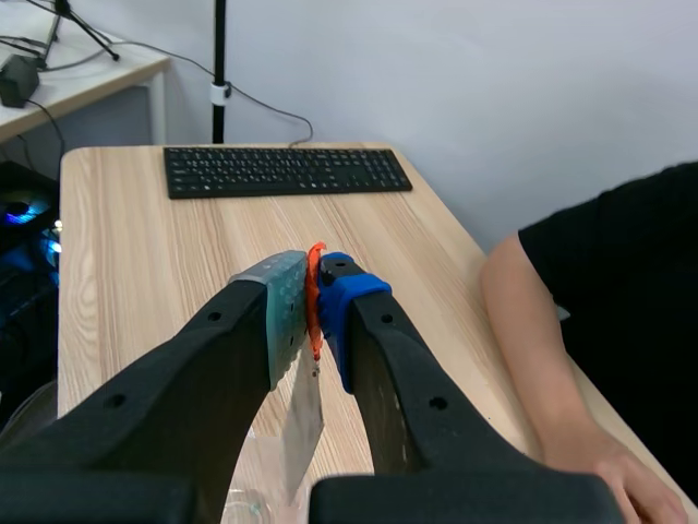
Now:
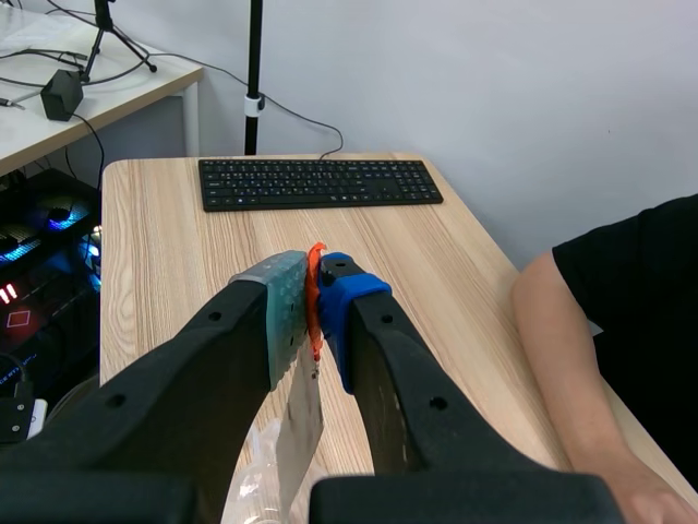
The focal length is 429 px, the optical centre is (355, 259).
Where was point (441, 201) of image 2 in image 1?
[410, 188]
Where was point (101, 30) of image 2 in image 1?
[60, 16]
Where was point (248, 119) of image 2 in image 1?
[214, 107]
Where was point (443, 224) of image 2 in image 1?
[412, 211]
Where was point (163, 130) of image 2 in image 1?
[127, 122]
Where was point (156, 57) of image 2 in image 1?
[119, 45]
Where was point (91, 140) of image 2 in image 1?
[49, 129]
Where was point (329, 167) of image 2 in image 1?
[298, 155]
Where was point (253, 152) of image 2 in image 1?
[220, 140]
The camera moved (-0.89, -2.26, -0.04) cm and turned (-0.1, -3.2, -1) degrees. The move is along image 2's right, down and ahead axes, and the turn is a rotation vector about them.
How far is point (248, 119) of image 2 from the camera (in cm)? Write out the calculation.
Same point in image 1: (214, 107)
Lens distortion: small
Without the rotation = (214, 107) rotated by (0.1, 3.2, 1) degrees = (243, 106)
Parallax in y = 106 − 119 = -13 px
Pixels from centre = 106 − 259 = -153 px
Depth = (focal length × move down − pixels from centre × move ahead) / parallax = (429 × (-2.26) − (-153) × (-0.04)) / (-13) = (-969.54 − 6.12) / (-13) = -975.66 / (-13) = 75.1 cm
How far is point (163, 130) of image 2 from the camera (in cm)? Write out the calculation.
Same point in image 1: (127, 122)
Lens distortion: small
Without the rotation = (127, 122) rotated by (0.1, 3.2, 1) degrees = (159, 121)
Parallax in y = 121 − 130 = -9 px, too small to triangulate
Estimated depth ≈ 103.6 cm
